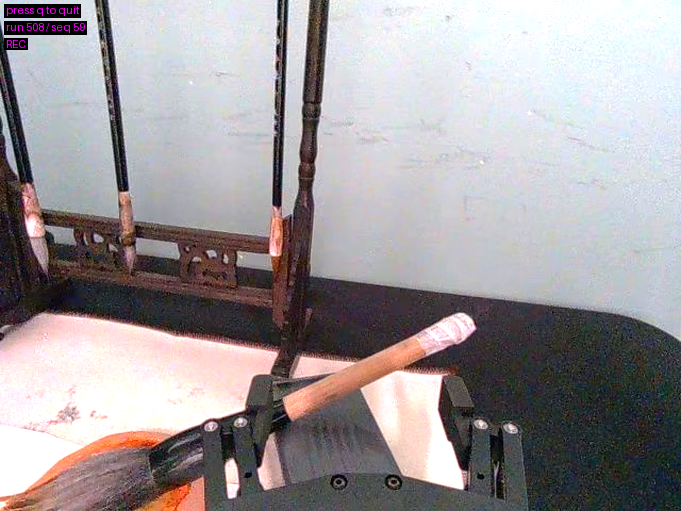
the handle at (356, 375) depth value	22.7 cm
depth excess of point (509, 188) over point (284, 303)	12.8 cm
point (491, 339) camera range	41.1 cm
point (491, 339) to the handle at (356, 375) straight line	23.3 cm
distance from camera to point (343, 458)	21.5 cm
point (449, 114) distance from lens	42.1 cm
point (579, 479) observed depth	27.2 cm
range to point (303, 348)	37.4 cm
